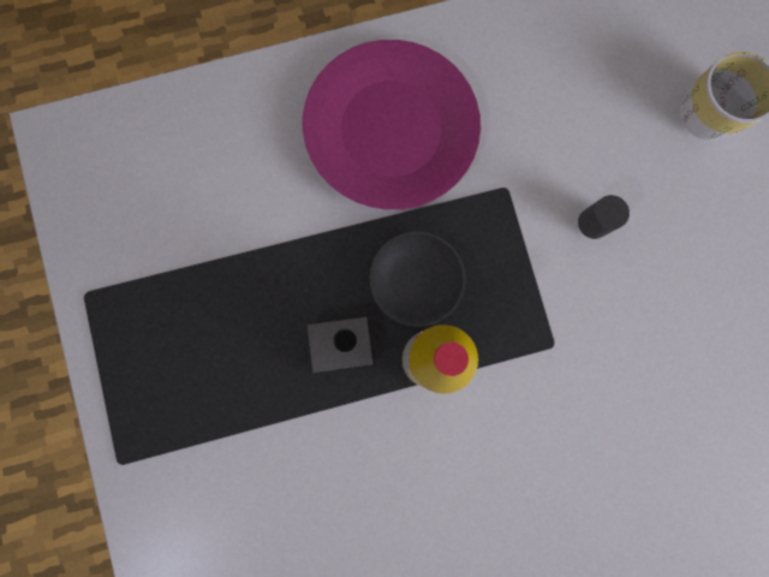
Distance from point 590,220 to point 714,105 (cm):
19.3
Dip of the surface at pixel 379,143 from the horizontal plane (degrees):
0
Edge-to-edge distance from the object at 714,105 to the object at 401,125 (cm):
25.8
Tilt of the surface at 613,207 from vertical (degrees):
90
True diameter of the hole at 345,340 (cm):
2.7
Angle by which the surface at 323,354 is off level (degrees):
0
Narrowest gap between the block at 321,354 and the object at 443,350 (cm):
3.5
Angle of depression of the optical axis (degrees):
82
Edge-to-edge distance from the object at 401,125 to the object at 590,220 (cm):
14.8
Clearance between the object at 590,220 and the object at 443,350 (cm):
21.2
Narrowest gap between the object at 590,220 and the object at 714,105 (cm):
15.1
